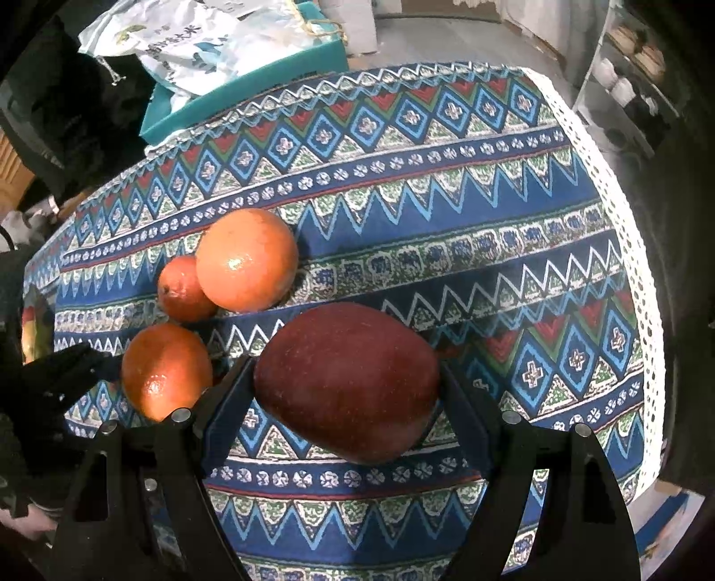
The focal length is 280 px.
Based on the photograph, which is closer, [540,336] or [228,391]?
[228,391]

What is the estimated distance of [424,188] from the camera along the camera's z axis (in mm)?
178

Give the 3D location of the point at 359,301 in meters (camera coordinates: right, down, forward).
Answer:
(0.008, 0.007, 0.169)

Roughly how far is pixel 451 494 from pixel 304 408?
114mm

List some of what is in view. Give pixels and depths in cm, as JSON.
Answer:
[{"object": "dark red apple", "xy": [349, 380], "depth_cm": 8.7}, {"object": "teal box", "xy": [250, 75], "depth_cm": 28.4}]

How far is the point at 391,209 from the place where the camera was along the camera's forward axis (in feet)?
0.594

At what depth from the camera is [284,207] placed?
19.7 centimetres

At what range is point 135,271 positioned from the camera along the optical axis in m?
0.211

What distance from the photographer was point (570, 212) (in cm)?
13.9

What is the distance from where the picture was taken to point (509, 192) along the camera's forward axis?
6.31 inches

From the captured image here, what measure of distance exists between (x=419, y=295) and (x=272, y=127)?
18.5 centimetres

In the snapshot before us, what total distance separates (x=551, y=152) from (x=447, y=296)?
14.7cm

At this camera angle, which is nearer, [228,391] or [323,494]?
[228,391]

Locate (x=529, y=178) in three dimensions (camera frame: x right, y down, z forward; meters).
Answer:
(0.133, -0.080, 0.156)

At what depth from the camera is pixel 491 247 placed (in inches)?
6.19

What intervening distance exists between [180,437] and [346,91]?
256 millimetres

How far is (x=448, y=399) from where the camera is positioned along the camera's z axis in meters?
0.094

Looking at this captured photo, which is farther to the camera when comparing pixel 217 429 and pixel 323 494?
pixel 323 494
